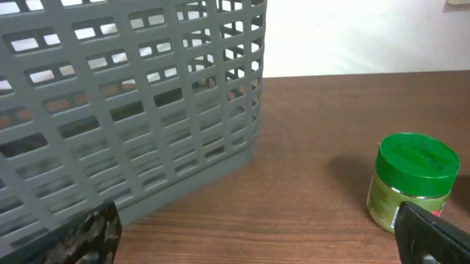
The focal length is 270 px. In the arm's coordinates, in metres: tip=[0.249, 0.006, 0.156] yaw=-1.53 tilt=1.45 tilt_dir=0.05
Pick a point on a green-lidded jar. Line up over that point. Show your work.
Green-lidded jar: at (418, 165)
Where the gripper would land: below the picture
Error right in the picture ≈ 0.132 m
Error up in the picture ≈ 0.114 m
Picture right, in the arm's axes = (cos(yaw), sin(yaw)) = (cos(-1.53), sin(-1.53)) = (0.041, -0.999)
Picture up, in the arm's axes = (-sin(yaw), cos(yaw)) = (0.999, 0.041)
Move = error right × picture right + error up × picture up = 0.132 × (0.041, -0.999) + 0.114 × (0.999, 0.041) = (0.119, -0.127) m
Goal = tip + move = (0.249, 0.006) + (0.119, -0.127) = (0.368, -0.121) m
Length of the move = √(0.119² + (-0.127)²) = 0.174 m
Lined up before the move (within 0.02 m)? 0.174 ≥ 0.02, so no
